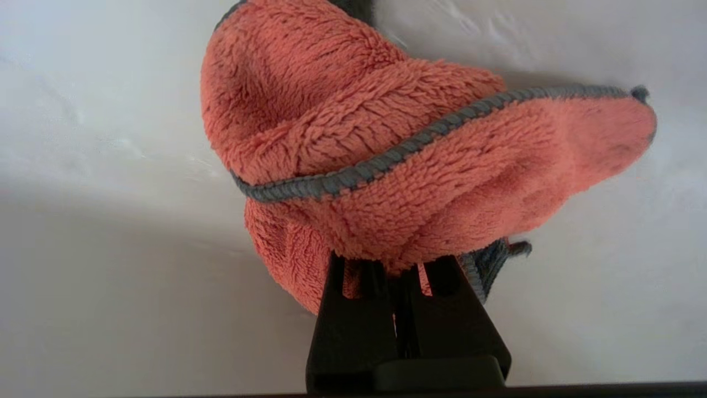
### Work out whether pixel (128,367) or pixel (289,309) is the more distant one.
pixel (289,309)

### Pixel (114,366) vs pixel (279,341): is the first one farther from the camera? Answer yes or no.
no

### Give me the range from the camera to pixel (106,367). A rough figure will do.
146 mm

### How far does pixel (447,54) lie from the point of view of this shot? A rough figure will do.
161 mm

